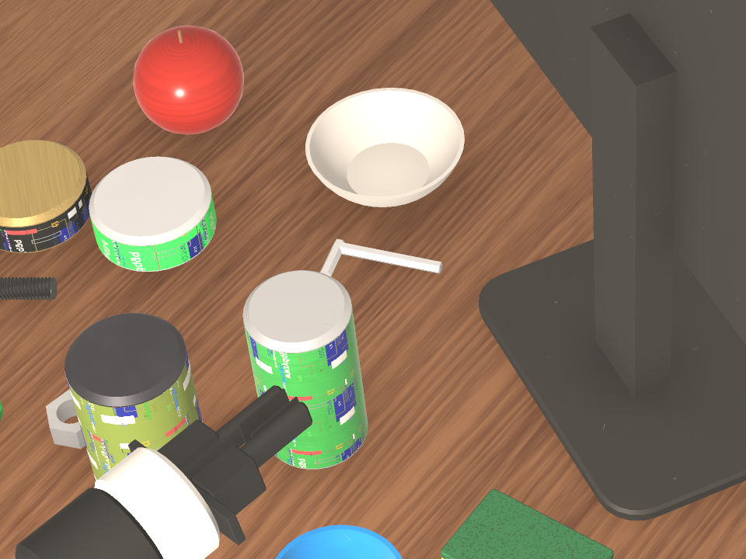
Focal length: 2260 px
The camera is separated from the can at column 130, row 386 by 1.3 m.
Relative to the camera, the bowl at column 385, row 146 sits at a depth of 1.6 m.
The spot at column 131, row 504 and the bowl at column 385, row 146 sit about 0.5 m from each other.
In this photo, of the spot at column 232, row 524 and the hex key at column 378, row 257, the more distant one is the hex key at column 378, row 257.
Looking at the spot at column 389, row 161 and the spot at column 665, row 256, what sits nearer the lens is the spot at column 665, row 256.
The distance of the hex key at column 378, row 257 from the spot at column 232, row 524 is about 0.3 m.
Straight-line distance, the spot at column 665, row 256 to the can at column 130, row 386: 0.3 m.
